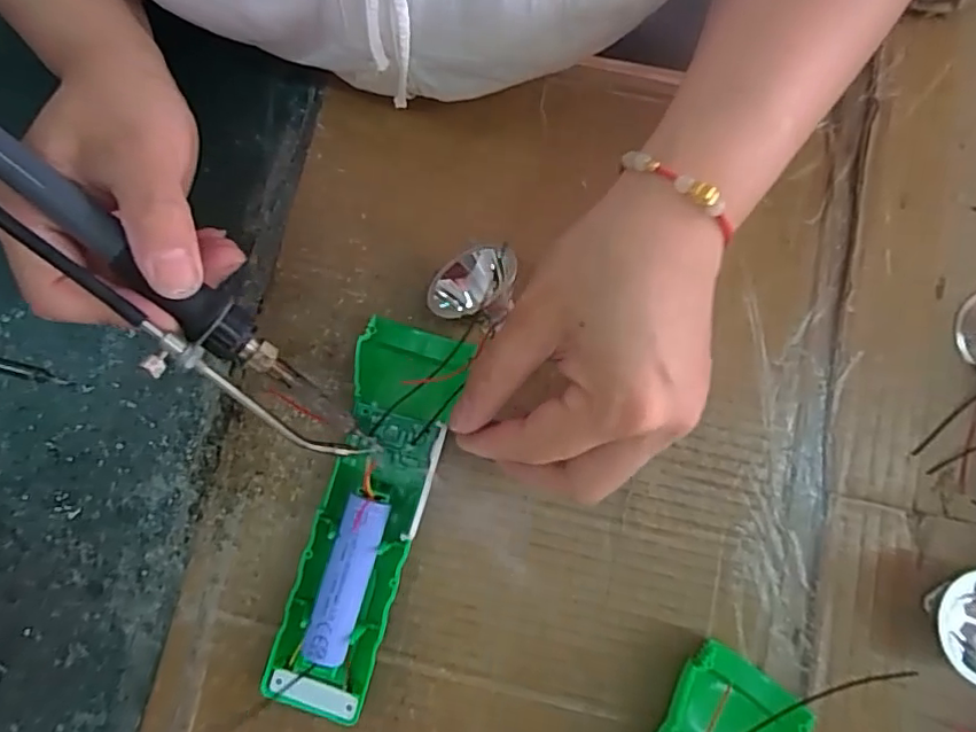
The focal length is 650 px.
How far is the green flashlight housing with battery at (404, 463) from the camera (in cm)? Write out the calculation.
Edge pixels: (422, 329), (299, 709)
Physical size ~ 16.6 cm
Size in pixels = sqrt((422 - 299)**2 + (709 - 329)**2) = 399 px
Depth = focal length * physical size / size in pixels = 650 * 16.6 / 399 = 27.0 cm
